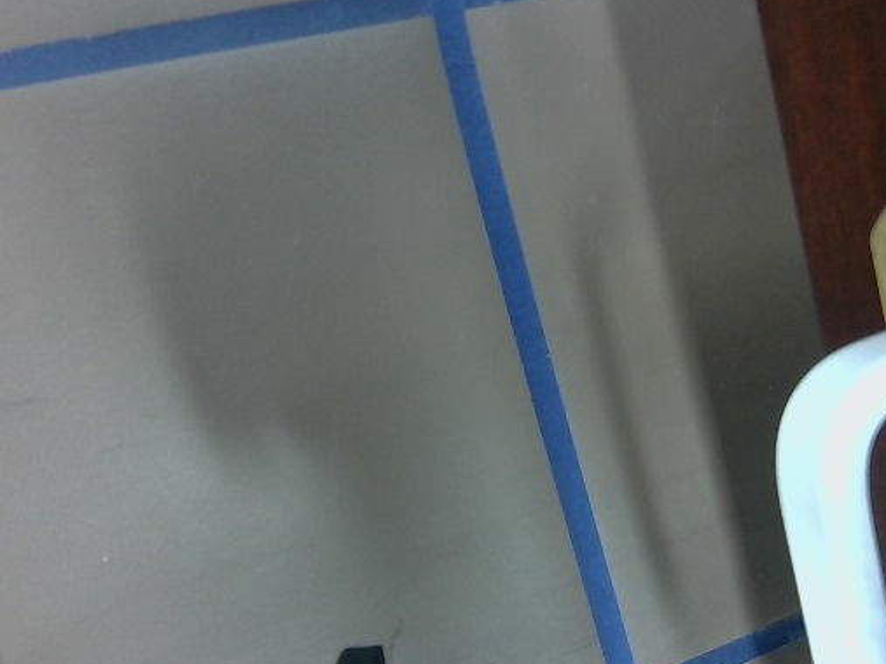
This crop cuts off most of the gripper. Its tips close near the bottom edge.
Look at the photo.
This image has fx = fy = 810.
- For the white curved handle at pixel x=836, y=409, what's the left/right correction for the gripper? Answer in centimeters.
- Right: 3.1 centimeters.
